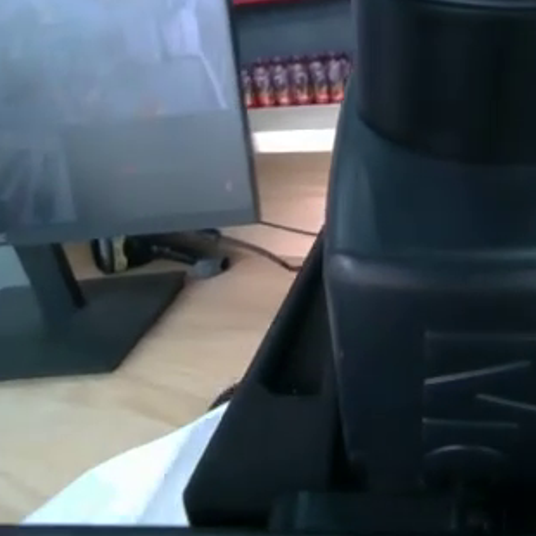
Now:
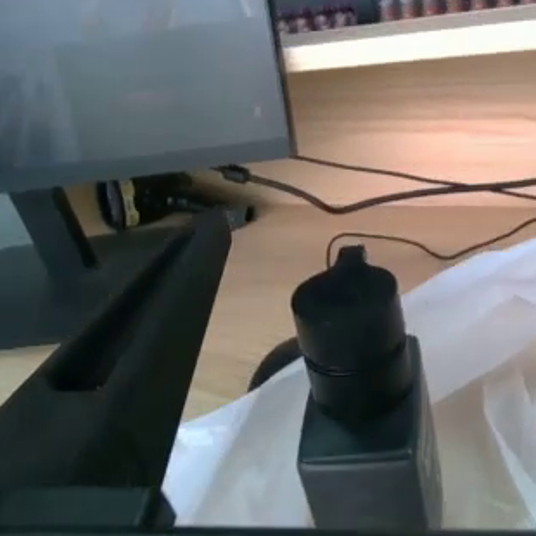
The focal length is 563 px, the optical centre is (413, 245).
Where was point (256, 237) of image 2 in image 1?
[231, 285]
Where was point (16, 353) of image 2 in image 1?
[10, 385]
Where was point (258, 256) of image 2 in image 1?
[231, 303]
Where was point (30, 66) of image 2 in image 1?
[38, 142]
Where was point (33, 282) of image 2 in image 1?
[28, 321]
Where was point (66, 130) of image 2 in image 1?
[65, 195]
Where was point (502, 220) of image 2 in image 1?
hidden
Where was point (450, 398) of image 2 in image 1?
hidden
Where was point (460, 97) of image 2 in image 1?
hidden
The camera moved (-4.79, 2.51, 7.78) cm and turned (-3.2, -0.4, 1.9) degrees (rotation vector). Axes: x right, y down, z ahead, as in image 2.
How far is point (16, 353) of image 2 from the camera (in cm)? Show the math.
In image 1: (10, 385)
Lens distortion: too large to triangulate
Estimated depth ≈ 41.3 cm
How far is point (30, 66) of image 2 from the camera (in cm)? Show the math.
In image 1: (38, 142)
Lens distortion: too large to triangulate
Estimated depth ≈ 41.2 cm
